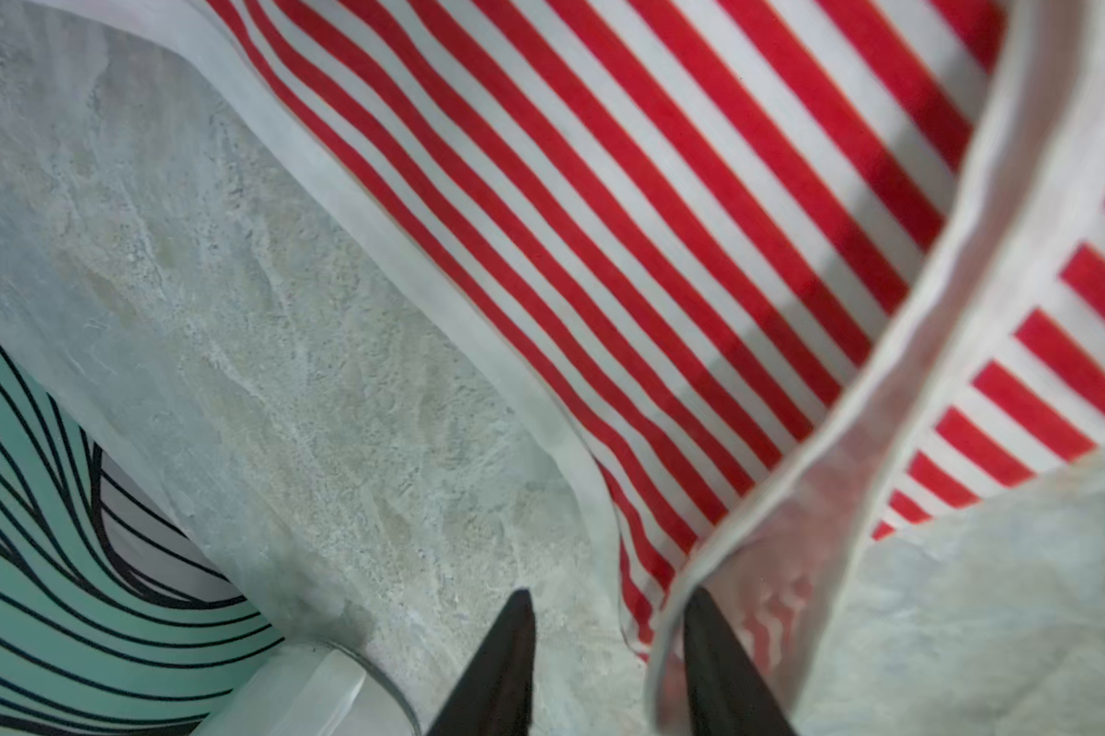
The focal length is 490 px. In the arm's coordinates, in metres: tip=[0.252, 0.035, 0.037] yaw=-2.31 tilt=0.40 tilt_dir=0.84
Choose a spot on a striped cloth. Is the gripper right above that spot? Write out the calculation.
Striped cloth: at (652, 98)
Spot straight below the gripper: (649, 507)
Error right in the image ≈ -0.004 m
Error up in the image ≈ 0.084 m
Image right, in the arm's axes = (cos(yaw), sin(yaw)) = (cos(-2.31), sin(-2.31)) = (-0.674, -0.739)
Image up, in the arm's axes = (-sin(yaw), cos(yaw)) = (0.739, -0.674)
Move = error right * image right + error up * image up = -0.004 * (-0.674, -0.739) + 0.084 * (0.739, -0.674) = (0.065, -0.054) m
Target = tip + move = (0.252, 0.035) + (0.065, -0.054) = (0.317, -0.019) m
Distance to move = sqrt(0.065^2 + (-0.054)^2) = 0.085 m
Lined up (within 0.02 m)? 0.085 >= 0.02, so no
